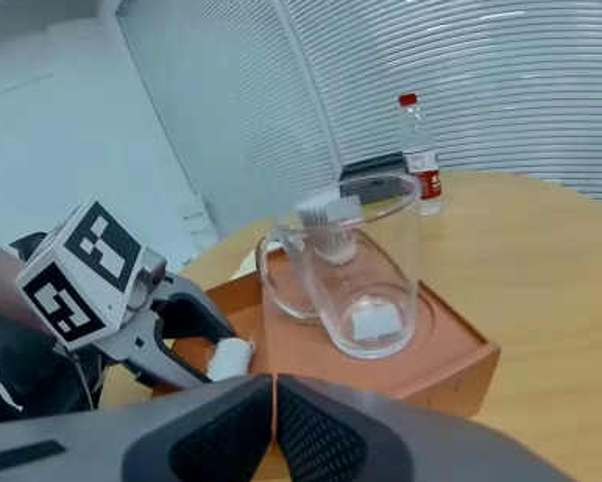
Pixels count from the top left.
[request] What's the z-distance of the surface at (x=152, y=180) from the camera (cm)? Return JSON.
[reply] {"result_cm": 154.8}
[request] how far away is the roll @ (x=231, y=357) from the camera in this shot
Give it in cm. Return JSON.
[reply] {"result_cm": 21.6}
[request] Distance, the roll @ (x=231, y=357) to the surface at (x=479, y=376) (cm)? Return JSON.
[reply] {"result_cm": 21.1}
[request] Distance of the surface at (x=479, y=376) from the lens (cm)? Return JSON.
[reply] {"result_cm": 10.9}
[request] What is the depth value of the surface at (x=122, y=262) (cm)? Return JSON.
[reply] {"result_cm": 14.0}
